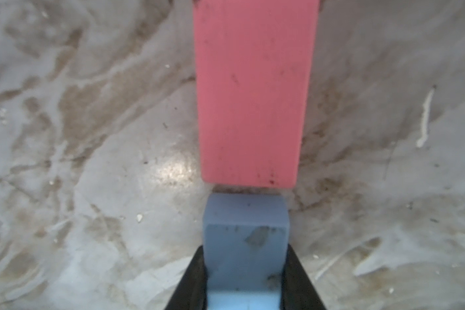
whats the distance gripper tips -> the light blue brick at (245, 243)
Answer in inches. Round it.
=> 1 inch
